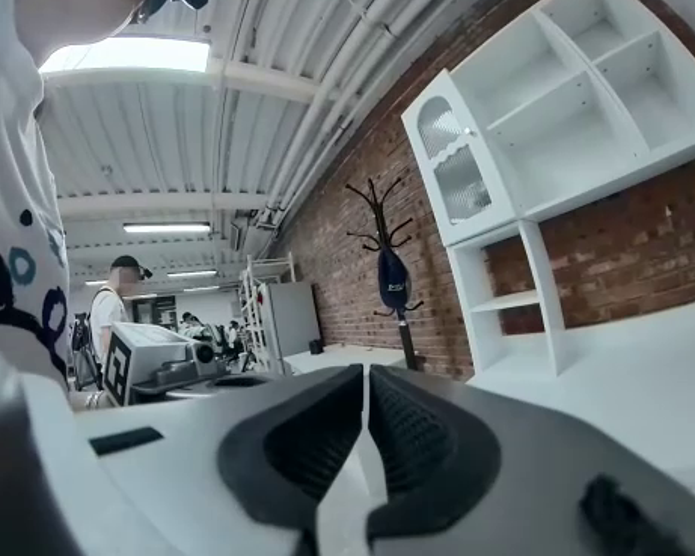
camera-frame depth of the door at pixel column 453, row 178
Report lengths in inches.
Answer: about 28.9 inches
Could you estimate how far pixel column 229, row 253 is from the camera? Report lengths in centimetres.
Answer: about 477.0 centimetres
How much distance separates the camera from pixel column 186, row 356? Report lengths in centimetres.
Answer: about 19.3 centimetres
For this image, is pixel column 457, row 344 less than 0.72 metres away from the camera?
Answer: nope
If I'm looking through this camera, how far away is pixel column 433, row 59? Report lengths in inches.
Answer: about 38.0 inches
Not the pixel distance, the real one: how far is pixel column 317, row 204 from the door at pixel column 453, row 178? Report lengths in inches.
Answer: about 78.6 inches
